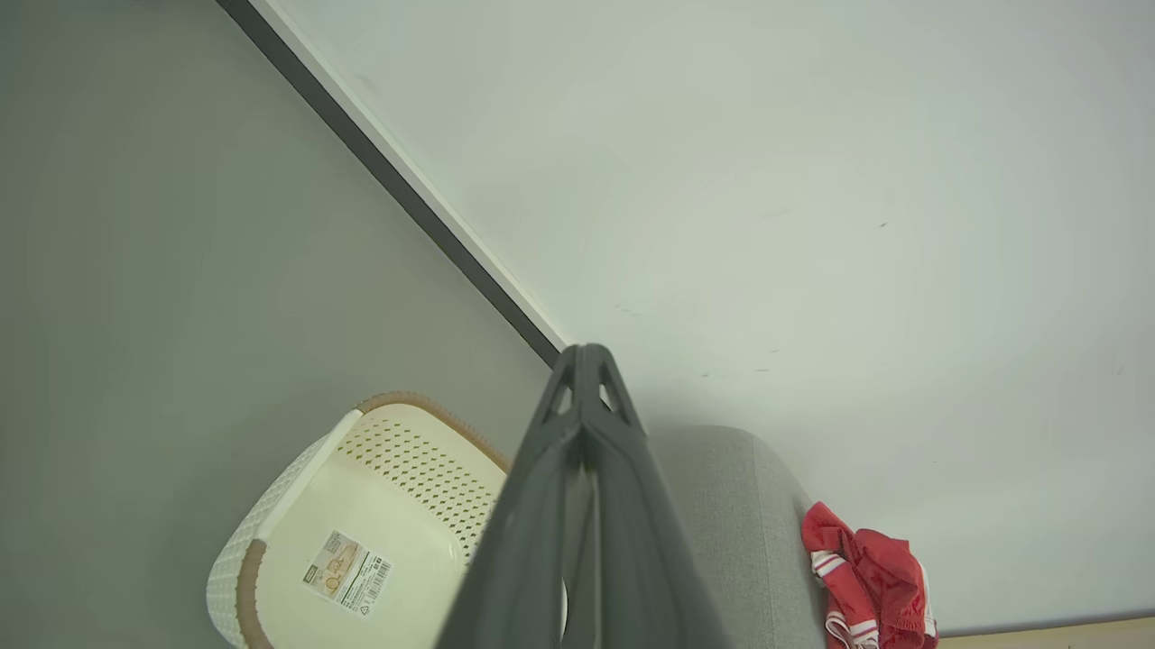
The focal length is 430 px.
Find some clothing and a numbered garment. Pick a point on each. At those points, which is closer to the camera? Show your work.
Clothing: at (868, 569), depth ≈ 52.7 cm
Numbered garment: at (343, 562), depth ≈ 44.5 cm
Compare the depths: 44.5 < 52.7
Closer: numbered garment
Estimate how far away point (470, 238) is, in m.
0.672
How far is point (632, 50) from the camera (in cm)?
49.4
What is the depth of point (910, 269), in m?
0.603
